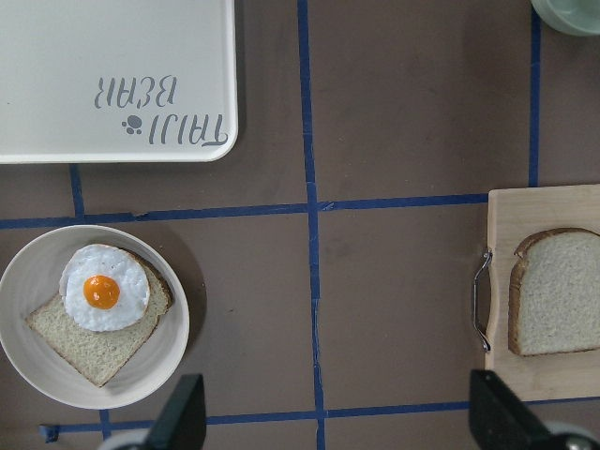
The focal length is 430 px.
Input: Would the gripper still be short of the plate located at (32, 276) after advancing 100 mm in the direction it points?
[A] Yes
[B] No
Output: [A]
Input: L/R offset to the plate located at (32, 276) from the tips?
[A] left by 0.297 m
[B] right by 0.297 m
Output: [A]
